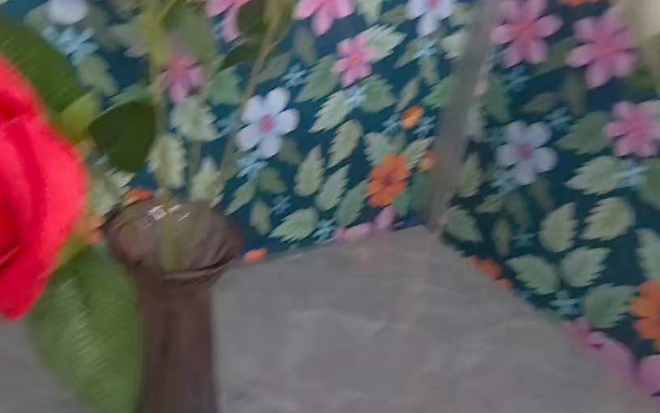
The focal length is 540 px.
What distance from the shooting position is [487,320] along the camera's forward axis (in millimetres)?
768

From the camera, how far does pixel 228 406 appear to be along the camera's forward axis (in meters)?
0.54

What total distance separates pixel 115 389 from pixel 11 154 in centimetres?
9.2

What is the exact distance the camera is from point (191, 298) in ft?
1.24

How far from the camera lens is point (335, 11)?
69.2 centimetres

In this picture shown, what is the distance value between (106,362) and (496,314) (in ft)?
2.23

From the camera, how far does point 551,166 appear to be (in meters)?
0.82

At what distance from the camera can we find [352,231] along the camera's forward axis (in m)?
0.91

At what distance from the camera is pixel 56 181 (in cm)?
12.1

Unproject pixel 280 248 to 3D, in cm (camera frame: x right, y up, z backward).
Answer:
(-8.1, -5.7, -82.5)

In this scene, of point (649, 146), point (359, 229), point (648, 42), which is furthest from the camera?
point (359, 229)

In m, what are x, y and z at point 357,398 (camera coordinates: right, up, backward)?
(0.025, -0.188, -0.592)

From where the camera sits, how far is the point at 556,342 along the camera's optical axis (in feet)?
2.50

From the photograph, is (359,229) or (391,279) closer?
(391,279)

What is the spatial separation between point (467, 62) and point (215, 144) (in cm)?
43.7

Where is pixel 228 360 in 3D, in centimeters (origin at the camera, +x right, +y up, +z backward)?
(-11.4, -15.5, -59.6)

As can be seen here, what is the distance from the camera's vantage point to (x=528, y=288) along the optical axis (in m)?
0.90

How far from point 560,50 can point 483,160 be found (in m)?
0.20

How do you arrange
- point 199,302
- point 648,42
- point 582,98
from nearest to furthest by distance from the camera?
point 648,42, point 199,302, point 582,98

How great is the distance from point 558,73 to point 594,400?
15.88 inches

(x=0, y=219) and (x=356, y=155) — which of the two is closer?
(x=0, y=219)

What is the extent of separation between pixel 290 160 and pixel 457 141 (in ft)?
1.04

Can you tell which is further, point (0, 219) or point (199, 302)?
point (199, 302)
